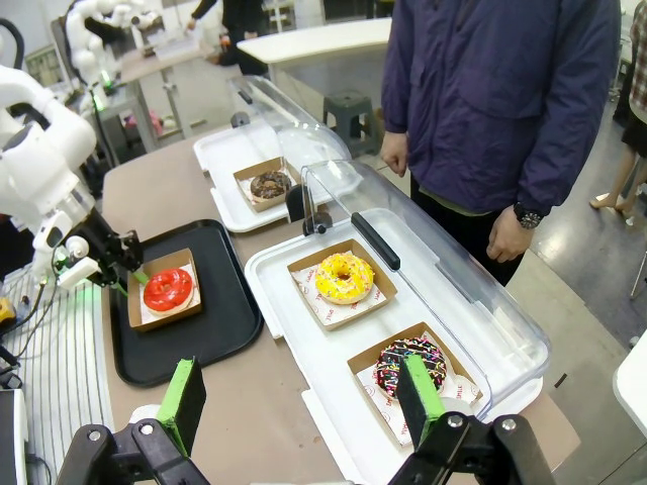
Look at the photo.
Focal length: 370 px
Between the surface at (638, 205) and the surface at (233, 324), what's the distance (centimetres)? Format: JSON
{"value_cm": 266.8}
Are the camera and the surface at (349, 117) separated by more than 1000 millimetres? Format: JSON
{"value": true}
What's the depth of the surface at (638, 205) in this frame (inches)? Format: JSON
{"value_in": 72.4}
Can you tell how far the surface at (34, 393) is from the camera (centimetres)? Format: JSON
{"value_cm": 60.7}
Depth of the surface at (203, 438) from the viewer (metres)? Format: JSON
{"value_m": 0.440}
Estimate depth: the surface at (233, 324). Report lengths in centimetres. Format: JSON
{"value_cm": 57.4}
